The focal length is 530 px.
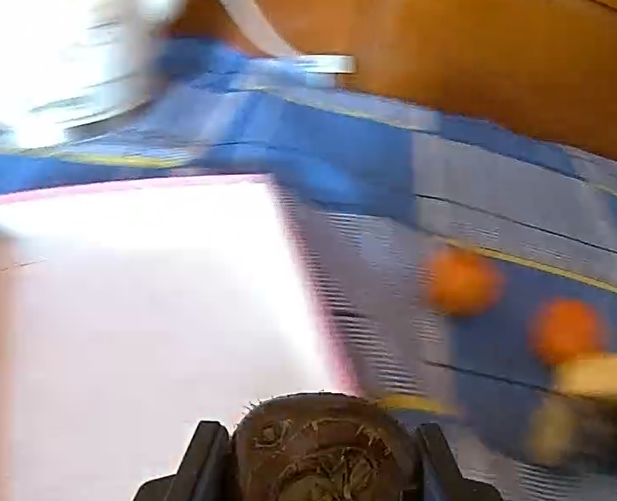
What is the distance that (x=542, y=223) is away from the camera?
0.394m

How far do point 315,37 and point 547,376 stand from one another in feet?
1.305

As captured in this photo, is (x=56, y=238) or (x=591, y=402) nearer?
(x=591, y=402)

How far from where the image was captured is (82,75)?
0.342 m

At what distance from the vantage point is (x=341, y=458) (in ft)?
0.317

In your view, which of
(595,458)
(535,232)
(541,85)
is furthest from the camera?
(541,85)

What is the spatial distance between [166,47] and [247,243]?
32.0 centimetres

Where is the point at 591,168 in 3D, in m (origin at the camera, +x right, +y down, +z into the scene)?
(0.296, -0.092, 0.492)

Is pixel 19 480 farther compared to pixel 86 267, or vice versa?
pixel 86 267

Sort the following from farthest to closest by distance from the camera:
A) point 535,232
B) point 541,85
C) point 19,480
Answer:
point 541,85, point 535,232, point 19,480

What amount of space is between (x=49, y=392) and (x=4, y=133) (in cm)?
26.1

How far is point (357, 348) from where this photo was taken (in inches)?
9.62

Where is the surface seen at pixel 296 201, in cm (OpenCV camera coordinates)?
(-0.8, -3.2, 34.5)

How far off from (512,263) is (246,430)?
0.290 meters

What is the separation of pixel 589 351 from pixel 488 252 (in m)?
0.111

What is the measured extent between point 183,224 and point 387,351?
143mm

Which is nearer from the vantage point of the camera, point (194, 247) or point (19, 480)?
point (19, 480)

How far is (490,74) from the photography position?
512 mm

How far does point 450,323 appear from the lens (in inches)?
11.50

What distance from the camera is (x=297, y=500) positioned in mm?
92

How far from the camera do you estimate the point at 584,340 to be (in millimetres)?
259

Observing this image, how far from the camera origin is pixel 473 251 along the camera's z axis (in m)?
0.348

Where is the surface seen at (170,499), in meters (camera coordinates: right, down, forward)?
(-0.024, 0.042, 0.080)
